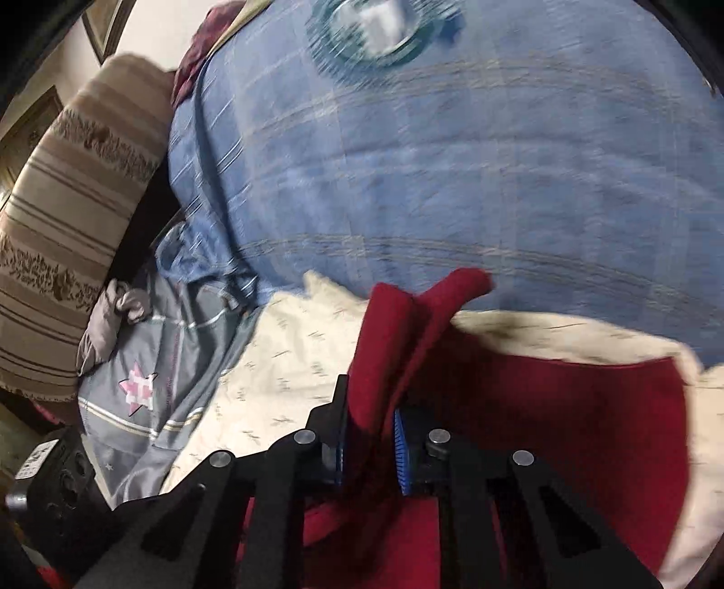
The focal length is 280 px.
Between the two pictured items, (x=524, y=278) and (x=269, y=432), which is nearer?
(x=524, y=278)

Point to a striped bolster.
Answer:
(68, 218)

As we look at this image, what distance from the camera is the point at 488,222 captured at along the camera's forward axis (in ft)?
0.687

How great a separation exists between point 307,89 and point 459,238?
0.738ft

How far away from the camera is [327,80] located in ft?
0.682

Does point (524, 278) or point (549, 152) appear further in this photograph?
point (524, 278)

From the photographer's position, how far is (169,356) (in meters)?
0.392

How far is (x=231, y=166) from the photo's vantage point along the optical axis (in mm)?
351

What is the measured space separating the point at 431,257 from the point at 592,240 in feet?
0.492

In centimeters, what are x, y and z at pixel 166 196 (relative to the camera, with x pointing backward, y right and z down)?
(-45.0, -43.1, -24.3)

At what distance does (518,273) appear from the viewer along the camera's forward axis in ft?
0.702

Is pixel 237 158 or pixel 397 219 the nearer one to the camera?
pixel 397 219

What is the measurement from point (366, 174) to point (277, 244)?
17.6 cm

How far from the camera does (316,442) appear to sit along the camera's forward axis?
0.070 metres

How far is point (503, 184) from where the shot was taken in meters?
0.186

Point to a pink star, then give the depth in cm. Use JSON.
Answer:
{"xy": [138, 388], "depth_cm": 34.9}

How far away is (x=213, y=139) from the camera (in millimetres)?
343

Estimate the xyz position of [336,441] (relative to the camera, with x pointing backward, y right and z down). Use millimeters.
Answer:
(-72, -8, 37)

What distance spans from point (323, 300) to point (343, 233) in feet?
0.301

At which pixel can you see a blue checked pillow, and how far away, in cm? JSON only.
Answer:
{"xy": [453, 181], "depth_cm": 21.0}
